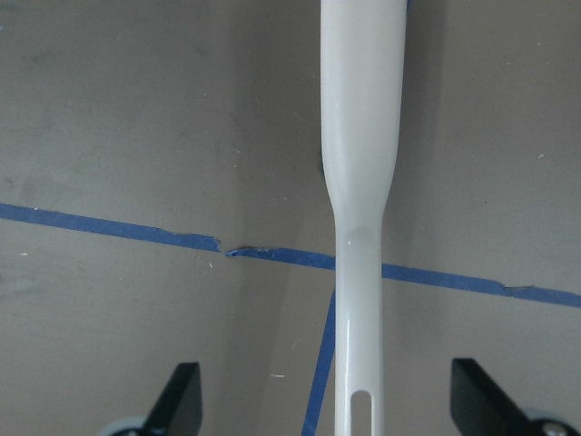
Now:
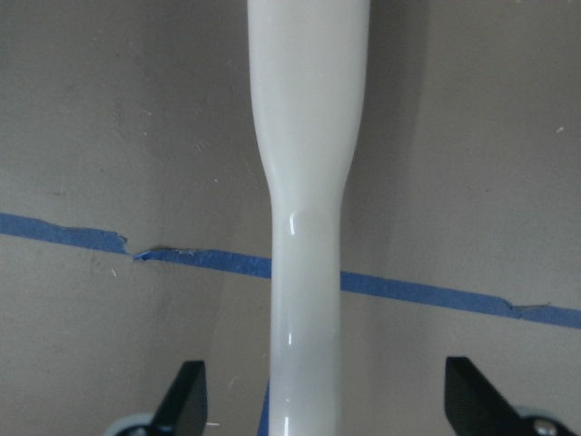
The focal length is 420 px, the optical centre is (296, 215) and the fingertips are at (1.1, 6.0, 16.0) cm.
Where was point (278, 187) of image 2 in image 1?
[340, 212]
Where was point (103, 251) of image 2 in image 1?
[203, 250]
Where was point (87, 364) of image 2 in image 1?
[189, 332]
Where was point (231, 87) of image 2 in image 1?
[297, 131]
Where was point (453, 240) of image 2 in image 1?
[460, 238]
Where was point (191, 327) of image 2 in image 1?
[265, 305]
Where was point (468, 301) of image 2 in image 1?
[471, 283]
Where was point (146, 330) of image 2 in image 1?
[233, 307]
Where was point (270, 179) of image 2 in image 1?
[335, 206]
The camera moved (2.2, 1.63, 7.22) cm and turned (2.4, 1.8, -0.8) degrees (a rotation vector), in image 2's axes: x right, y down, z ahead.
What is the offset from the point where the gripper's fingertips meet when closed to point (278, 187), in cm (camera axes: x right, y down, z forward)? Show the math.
In image 1: (340, 212)
Lens distortion: small
Corrected for the turn = (340, 212) rotated by (-2.4, -1.8, 0.8) degrees = (327, 230)
Parallax in x = 327 - 278 = 49 px
Pixels from centre = 327 - 296 = 31 px
Depth = (focal length * move right - pixels from centre * move ahead) / parallax = (420 * 2.2 - 31 * 7.22) / 49 = (924 - 223.82) / 49 = 700.18 / 49 = 14.3 cm
Right of the camera = (x - centre x) * depth / focal length = (278 - 296) * 14.3 / 420 = -0.6 cm
Down from the camera = (y - centre y) * depth / focal length = (187 - 215) * 14.3 / 420 = -1.0 cm
From the fingertips = (right, down, depth) - fingertips = (-0.6, -1.0, 14.3) - (1.1, 6.0, 16.0) = (-1.7, -7.0, -1.7) cm
Between the fingers? no
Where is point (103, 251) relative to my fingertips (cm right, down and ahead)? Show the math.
In image 1: (203, 250)
Lens distortion: small
Corrected for the turn = (203, 250) rotated by (-2.4, -1.8, 0.8) degrees = (188, 267)
Parallax in x = 188 - 103 = 85 px
Pixels from centre = 188 - 296 = -108 px
Depth = (focal length * move right - pixels from centre * move ahead) / parallax = (420 * 2.2 - (-108) * 7.22) / 85 = (924 - (-779.76)) / 85 = 1703.76 / 85 = 20.0 cm
Right of the camera = (x - centre x) * depth / focal length = (103 - 296) * 20.0 / 420 = -9.2 cm
Down from the camera = (y - centre y) * depth / focal length = (251 - 215) * 20.0 / 420 = 1.7 cm
From the fingertips = (right, down, depth) - fingertips = (-9.2, 1.7, 20.0) - (1.1, 6.0, 16.0) = (-10.3, -4.3, 4.0) cm
Between the fingers? no
